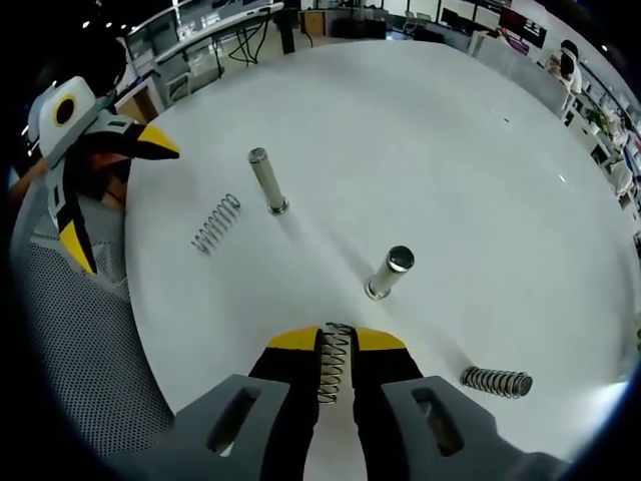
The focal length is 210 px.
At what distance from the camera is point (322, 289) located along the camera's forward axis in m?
0.135

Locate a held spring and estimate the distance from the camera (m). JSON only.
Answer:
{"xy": [333, 379], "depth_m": 0.107}

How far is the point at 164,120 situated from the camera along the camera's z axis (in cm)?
28.7

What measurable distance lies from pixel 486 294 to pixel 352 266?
0.352 ft

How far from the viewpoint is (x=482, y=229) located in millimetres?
148

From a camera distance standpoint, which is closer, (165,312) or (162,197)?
(165,312)

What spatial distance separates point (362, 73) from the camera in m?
0.295

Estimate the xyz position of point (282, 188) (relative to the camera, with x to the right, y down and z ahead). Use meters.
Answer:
(-0.039, -0.040, 0.174)

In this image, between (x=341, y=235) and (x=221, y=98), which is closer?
(x=341, y=235)

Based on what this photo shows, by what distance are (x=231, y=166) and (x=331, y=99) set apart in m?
0.161

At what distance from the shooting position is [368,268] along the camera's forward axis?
0.139 m

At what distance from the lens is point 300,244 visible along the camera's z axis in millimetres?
150

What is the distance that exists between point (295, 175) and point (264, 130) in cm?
9.1

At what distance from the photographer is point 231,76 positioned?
0.346m

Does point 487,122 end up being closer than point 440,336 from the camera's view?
No

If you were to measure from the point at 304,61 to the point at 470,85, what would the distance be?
374 millimetres

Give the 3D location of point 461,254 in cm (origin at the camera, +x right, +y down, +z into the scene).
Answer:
(10.1, 1.4, 13.9)

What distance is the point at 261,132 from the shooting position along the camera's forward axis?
0.708 feet
